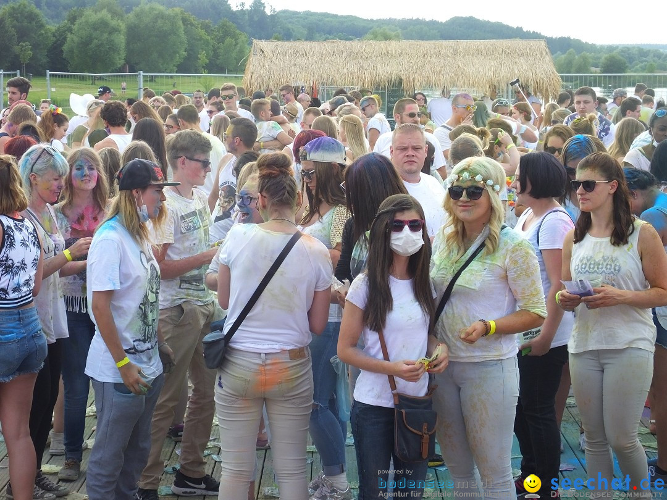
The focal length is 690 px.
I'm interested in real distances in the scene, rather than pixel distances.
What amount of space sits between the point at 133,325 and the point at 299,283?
2.87 feet

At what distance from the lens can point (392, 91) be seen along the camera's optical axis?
67.9 ft

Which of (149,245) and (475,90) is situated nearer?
(149,245)

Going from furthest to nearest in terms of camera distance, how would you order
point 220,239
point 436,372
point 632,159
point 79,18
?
1. point 79,18
2. point 632,159
3. point 220,239
4. point 436,372

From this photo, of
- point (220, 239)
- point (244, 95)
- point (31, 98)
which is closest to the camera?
point (220, 239)

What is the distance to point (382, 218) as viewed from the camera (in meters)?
3.14

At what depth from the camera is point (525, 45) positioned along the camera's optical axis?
20.8 metres

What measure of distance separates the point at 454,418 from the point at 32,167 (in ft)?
9.05

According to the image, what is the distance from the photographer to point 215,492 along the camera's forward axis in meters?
4.29

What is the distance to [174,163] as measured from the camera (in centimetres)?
431

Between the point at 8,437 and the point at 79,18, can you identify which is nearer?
the point at 8,437

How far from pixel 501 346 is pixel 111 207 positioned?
2050 millimetres

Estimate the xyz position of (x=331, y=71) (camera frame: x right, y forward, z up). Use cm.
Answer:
(-6, 2058, 531)

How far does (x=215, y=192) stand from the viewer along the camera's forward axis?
6492 mm

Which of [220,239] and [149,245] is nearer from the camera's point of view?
[149,245]

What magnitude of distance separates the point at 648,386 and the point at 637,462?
399 millimetres

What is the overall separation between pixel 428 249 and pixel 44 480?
282cm

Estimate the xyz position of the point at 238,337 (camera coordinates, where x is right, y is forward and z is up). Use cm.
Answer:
(-45, 330, -42)

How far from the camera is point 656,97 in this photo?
1977 cm

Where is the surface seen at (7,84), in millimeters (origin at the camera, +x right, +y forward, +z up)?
(-4561, 9695, 2313)

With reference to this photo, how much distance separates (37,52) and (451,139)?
206 ft

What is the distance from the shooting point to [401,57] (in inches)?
817

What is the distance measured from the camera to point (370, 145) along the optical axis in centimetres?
992
